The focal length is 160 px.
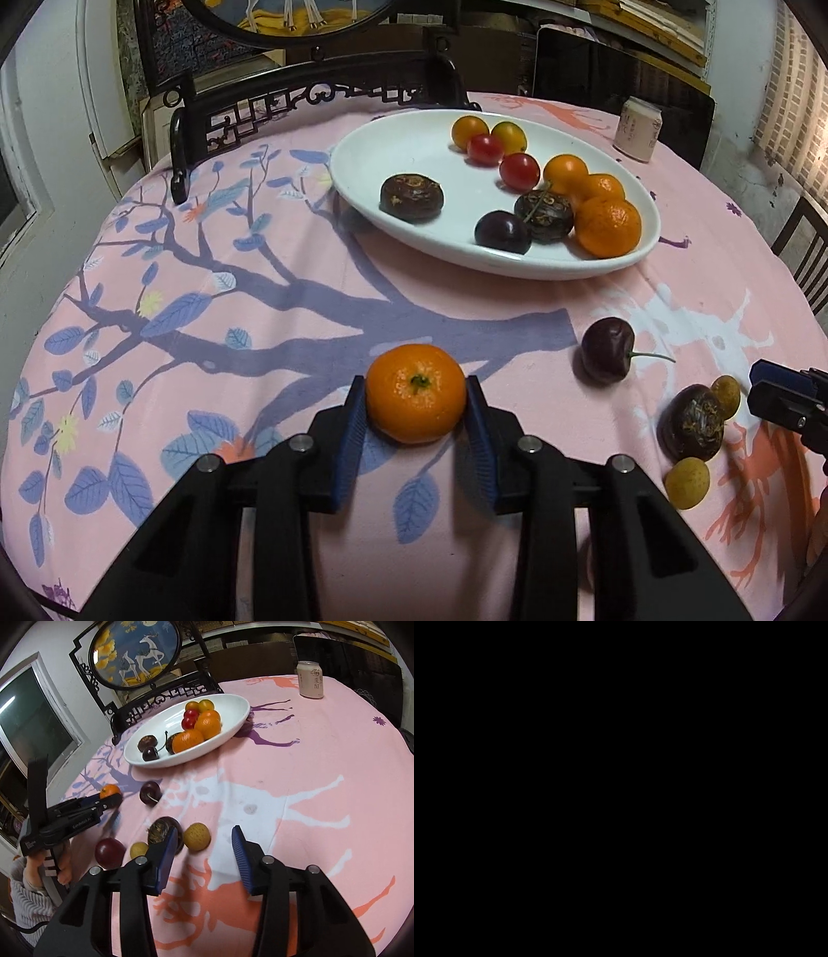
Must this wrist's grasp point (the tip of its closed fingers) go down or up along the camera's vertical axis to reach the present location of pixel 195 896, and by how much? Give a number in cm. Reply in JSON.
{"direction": "down", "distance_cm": 5.6}

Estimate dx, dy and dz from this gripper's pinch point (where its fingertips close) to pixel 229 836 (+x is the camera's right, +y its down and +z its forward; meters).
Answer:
(0.022, 0.007, 0.013)

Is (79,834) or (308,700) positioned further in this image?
(308,700)

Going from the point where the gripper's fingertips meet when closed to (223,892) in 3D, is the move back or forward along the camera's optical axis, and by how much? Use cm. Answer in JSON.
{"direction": "back", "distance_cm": 1.8}

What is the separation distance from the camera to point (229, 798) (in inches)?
6.77

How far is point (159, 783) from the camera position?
23.0 cm

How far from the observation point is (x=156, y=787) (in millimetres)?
195

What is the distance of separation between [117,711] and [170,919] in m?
0.587

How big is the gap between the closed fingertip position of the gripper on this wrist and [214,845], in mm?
21

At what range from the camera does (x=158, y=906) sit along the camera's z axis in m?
0.116

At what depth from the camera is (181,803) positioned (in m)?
0.189

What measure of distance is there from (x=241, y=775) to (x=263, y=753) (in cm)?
4.9

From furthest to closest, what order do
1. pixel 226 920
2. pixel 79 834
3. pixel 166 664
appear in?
pixel 166 664, pixel 79 834, pixel 226 920

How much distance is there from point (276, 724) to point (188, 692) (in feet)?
1.143

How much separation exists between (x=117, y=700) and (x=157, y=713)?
1173 mm

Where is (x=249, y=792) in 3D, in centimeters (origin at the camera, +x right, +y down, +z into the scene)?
(4.8, 0.3, 16.9)

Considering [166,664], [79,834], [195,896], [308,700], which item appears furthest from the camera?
[166,664]

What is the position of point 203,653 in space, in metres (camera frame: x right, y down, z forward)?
(-0.015, -1.008, 0.859)

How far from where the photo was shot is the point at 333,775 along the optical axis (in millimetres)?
138

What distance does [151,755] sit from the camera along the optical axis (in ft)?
0.788

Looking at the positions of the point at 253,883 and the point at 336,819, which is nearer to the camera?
the point at 253,883

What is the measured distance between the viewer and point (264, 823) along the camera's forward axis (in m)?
0.140

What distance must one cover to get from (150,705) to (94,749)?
1.025m

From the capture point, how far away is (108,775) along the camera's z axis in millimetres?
320

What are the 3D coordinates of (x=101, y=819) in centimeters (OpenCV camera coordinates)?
(-17.6, 5.1, 22.7)

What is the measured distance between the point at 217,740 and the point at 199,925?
20.3 cm

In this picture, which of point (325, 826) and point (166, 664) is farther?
point (166, 664)
